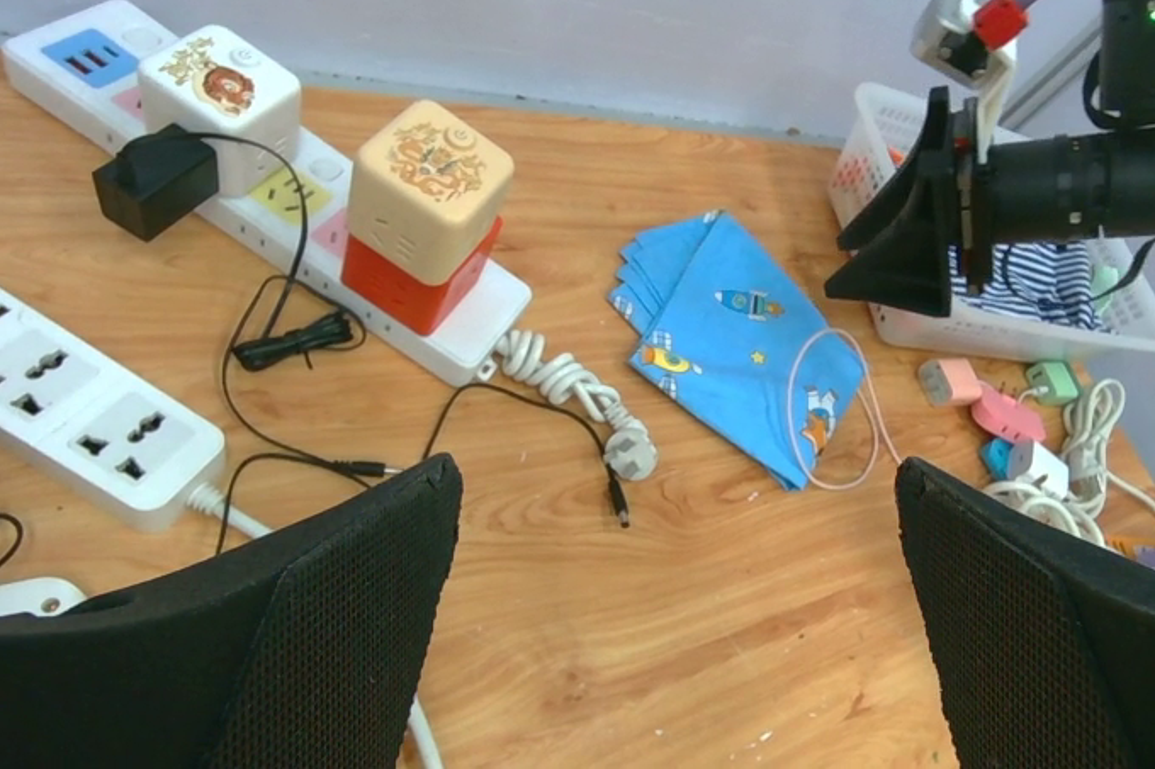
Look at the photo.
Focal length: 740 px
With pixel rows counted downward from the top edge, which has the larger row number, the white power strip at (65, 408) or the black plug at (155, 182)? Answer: The white power strip.
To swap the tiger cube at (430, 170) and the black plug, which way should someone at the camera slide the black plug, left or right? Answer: Right.
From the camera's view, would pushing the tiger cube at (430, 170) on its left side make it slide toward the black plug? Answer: No.
